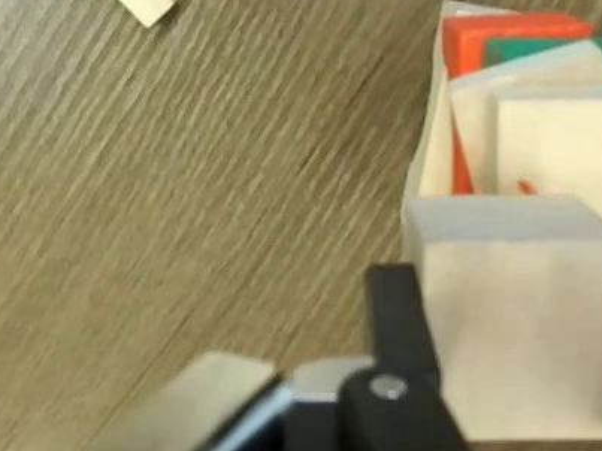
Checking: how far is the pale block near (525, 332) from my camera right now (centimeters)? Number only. 16.2
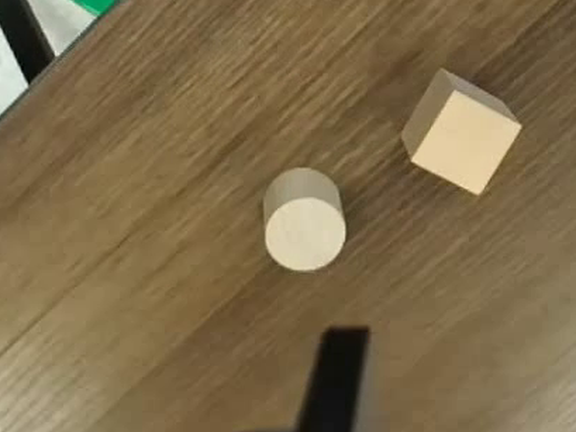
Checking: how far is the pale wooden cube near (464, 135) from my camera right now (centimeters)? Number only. 36.4
